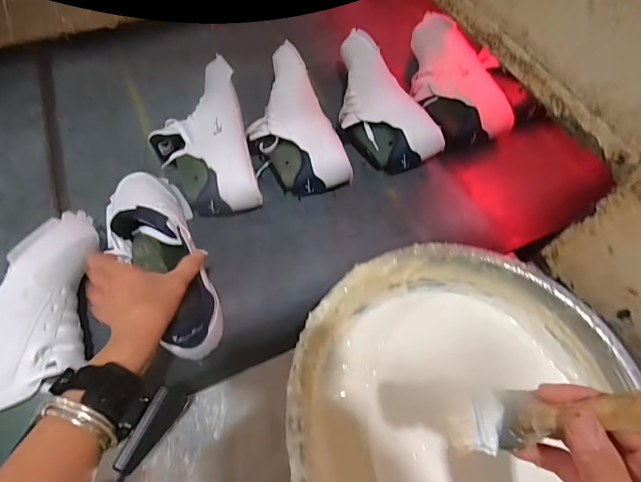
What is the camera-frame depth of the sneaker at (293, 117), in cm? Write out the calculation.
Edges: (275, 51), (338, 187)
Actual size across the view: about 24.3 cm
Size in pixels = sqrt((338 - 275)^2 + (187 - 51)^2) = 150 px
Focal length: about 370 px
Depth = focal length * actual size / size in pixels = 370 * 24.3 / 150 = 59.9 cm
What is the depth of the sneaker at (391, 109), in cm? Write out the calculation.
Edges: (343, 41), (431, 157)
Actual size across the view: about 25.2 cm
Size in pixels = sqrt((431 - 343)^2 + (157 - 41)^2) = 146 px
Depth = focal length * actual size / size in pixels = 370 * 25.2 / 146 = 63.9 cm
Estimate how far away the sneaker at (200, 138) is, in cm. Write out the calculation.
Edges: (216, 54), (252, 208)
Actual size across the view: about 24.6 cm
Size in pixels = sqrt((252 - 216)^2 + (208 - 54)^2) = 158 px
Depth = focal length * actual size / size in pixels = 370 * 24.6 / 158 = 57.6 cm
